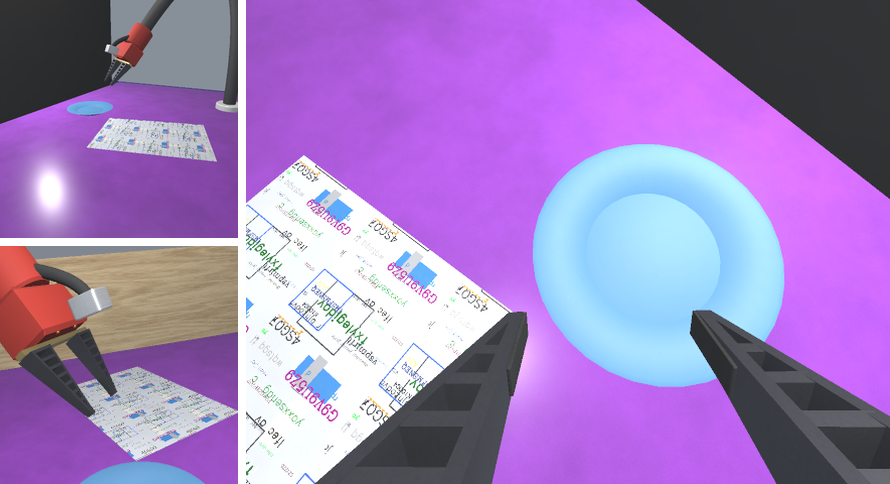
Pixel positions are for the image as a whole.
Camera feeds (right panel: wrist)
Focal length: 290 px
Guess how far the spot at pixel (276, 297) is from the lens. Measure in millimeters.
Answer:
197 mm
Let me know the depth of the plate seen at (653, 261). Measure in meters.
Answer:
0.207 m
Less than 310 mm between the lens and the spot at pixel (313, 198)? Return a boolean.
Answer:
true
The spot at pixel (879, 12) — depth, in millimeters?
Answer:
217 mm
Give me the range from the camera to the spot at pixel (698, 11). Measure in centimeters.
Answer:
31.7 cm
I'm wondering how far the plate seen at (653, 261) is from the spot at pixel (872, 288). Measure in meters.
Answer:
0.156 m
